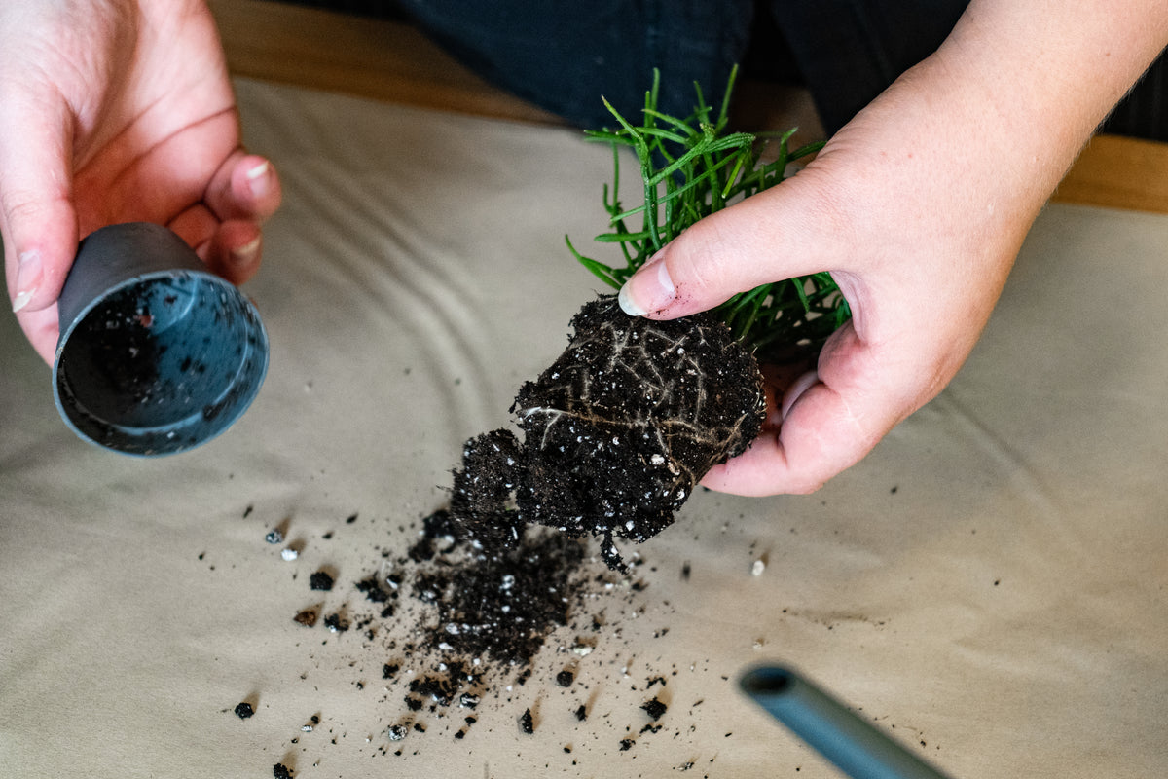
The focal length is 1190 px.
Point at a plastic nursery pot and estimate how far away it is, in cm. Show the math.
Position in the image: (153, 344)
Edges: (111, 227), (188, 446)
Apparent size = sqrt((188 - 111)^2 + (446 - 227)^2) = 232 px
Actual size ≈ 6.0 cm
Depth = focal length * actual size / apparent size = 1190 * 6.0 / 232 = 30.8 cm
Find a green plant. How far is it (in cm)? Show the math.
Position in the image: (699, 192)
Edges: (605, 100), (818, 349)
Apparent size = sqrt((818 - 605)^2 + (349 - 100)^2) = 328 px
Actual size ≈ 8.6 cm
Depth = focal length * actual size / apparent size = 1190 * 8.6 / 328 = 31.2 cm
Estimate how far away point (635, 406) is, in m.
0.280
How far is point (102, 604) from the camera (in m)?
0.320
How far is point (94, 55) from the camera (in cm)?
30.9
